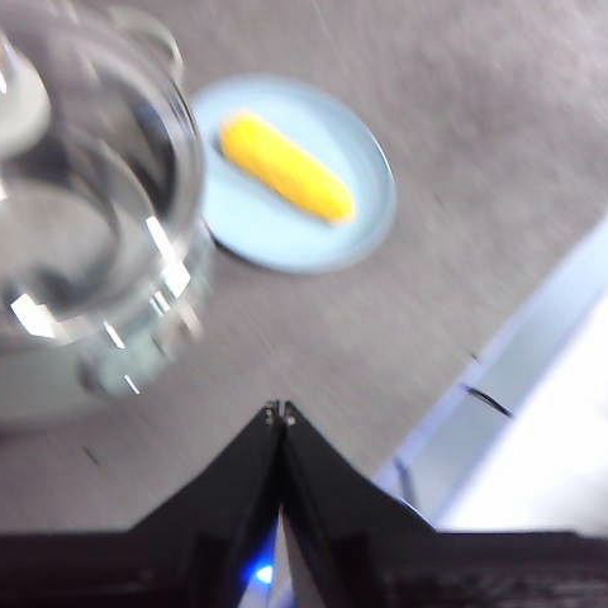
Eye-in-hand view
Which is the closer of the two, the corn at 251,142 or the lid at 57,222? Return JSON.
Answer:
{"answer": "lid"}
